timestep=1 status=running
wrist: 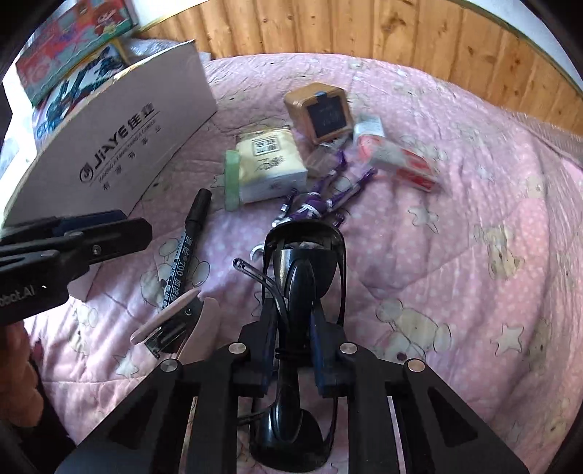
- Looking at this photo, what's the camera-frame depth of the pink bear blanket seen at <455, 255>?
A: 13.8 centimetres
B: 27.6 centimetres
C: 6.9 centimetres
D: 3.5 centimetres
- A
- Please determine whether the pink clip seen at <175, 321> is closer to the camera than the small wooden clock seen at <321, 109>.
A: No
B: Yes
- B
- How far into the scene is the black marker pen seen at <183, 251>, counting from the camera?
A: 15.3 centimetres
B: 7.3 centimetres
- A
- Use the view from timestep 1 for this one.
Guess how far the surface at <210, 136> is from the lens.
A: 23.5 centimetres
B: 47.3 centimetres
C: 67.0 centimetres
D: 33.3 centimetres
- A
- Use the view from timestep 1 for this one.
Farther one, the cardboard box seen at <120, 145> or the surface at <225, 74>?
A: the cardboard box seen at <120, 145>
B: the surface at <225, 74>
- B
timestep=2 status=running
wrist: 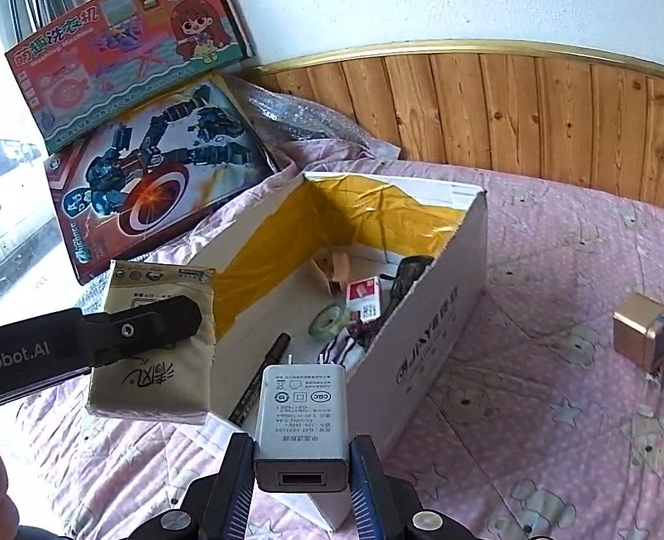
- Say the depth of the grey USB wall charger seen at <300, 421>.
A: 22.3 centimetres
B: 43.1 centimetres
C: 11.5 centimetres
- C
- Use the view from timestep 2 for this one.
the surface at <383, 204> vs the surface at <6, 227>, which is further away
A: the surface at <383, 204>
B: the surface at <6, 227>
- B
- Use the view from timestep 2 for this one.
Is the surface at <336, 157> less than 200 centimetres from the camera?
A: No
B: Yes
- B
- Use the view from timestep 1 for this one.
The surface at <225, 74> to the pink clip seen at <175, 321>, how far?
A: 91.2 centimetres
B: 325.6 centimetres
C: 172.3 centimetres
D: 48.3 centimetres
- D
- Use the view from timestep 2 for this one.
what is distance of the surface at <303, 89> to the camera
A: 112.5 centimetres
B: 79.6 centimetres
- B
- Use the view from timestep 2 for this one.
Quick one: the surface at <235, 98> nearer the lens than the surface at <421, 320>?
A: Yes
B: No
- B
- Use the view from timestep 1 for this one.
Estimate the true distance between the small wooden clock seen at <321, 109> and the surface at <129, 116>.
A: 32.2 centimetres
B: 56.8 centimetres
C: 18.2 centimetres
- C
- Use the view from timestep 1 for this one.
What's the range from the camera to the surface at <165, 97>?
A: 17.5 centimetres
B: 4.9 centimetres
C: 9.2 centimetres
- A
